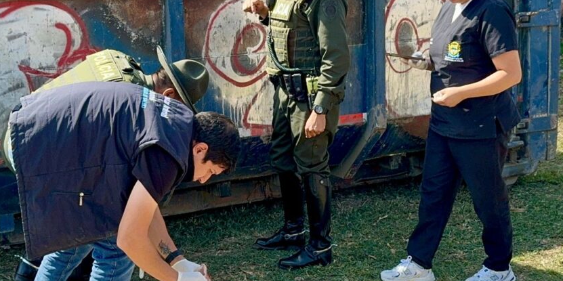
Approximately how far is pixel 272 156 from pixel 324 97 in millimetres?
568

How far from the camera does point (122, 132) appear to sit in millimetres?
2846

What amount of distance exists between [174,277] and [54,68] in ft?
5.47

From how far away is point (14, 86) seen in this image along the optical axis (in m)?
4.14

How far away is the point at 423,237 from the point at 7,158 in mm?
2160

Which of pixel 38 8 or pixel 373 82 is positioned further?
pixel 373 82

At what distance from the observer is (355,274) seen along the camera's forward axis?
4526mm

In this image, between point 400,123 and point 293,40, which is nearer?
point 293,40

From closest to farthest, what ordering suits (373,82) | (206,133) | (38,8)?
(206,133)
(38,8)
(373,82)

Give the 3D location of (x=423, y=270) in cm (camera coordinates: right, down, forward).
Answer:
(75, 69, 440)

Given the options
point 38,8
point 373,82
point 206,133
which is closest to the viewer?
point 206,133

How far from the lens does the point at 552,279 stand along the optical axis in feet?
14.5

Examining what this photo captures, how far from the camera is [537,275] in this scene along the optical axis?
4.47m

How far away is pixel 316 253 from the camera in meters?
4.60

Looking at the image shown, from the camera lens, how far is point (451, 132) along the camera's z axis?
4160 millimetres

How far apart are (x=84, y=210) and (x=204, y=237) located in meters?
2.18

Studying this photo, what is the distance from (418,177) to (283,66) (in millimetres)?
2125

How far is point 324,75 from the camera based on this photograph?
14.0ft

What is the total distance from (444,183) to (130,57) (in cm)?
172

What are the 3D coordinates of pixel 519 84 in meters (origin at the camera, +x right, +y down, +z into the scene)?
(1.67, -0.39, 5.80)

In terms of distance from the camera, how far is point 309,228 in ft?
16.1

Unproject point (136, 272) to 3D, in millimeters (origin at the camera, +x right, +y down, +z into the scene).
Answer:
(-798, 727, 4558)
